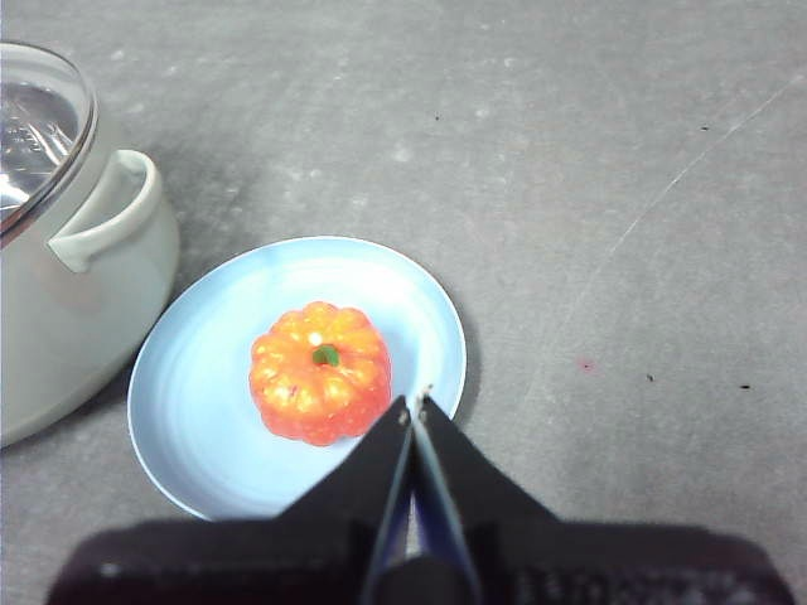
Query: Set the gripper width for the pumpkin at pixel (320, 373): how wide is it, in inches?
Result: 3.0 inches
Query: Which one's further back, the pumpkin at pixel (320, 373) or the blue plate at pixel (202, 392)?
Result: The blue plate
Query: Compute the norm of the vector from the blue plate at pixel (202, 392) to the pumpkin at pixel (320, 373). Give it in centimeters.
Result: 10.3 centimeters
